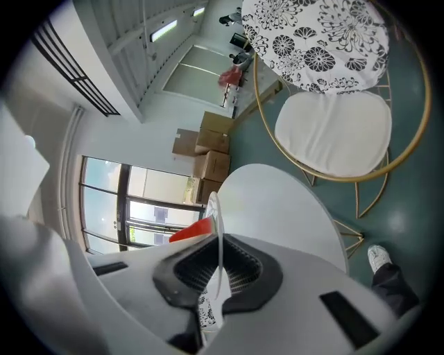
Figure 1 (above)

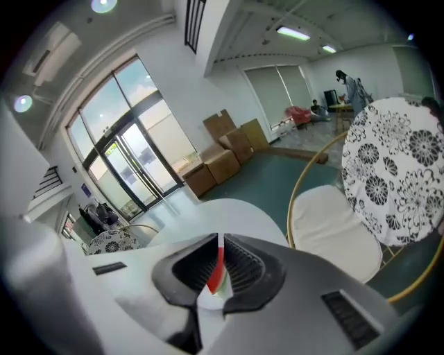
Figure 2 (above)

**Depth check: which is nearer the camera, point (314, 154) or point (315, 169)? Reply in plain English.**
It's point (315, 169).

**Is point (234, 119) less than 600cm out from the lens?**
Yep

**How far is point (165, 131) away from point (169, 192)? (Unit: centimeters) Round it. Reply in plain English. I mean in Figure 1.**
Estimated: 166cm.

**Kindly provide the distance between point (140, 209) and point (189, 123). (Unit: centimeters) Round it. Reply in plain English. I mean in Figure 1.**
Around 276cm.

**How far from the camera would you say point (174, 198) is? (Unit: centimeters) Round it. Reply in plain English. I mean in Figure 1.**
282cm from the camera.

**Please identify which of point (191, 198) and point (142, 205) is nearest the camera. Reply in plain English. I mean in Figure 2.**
Point (191, 198) is closer.

